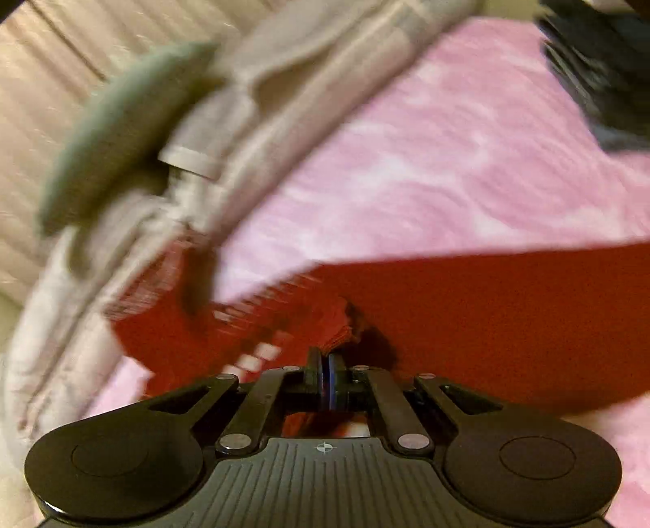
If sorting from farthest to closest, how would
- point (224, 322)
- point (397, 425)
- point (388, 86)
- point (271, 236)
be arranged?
point (388, 86) > point (271, 236) > point (224, 322) > point (397, 425)

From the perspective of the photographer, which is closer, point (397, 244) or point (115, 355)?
point (397, 244)

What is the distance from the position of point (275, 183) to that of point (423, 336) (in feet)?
0.978

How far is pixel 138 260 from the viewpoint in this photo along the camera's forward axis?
353 millimetres

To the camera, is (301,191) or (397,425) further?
(301,191)

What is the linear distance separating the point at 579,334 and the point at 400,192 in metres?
0.196

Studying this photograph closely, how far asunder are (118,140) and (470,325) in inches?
18.87

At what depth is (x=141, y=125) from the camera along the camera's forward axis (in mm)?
343

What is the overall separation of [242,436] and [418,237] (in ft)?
0.685

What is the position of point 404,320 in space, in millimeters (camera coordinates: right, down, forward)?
(54, 27, 197)

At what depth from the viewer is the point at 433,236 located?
8.86 inches

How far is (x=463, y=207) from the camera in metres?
0.223

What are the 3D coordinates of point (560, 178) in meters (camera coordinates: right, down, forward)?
(0.196, -0.084, 0.183)

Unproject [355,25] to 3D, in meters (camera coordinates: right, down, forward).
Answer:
(0.052, -0.410, 0.357)

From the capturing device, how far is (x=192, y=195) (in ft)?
1.184

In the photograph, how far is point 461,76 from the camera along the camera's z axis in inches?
12.26

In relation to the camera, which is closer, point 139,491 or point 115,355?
point 139,491

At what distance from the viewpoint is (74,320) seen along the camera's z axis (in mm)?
369

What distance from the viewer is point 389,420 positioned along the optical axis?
0.212 ft

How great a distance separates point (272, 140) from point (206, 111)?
0.329ft

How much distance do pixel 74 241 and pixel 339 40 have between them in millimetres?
514

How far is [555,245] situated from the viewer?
16.5 centimetres

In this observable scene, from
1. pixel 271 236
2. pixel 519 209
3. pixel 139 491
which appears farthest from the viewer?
pixel 271 236
